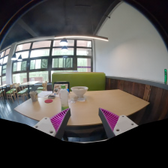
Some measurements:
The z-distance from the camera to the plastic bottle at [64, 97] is 38.8 cm.
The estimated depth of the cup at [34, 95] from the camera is 49.6 cm.
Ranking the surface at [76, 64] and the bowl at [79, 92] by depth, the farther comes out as the surface at [76, 64].
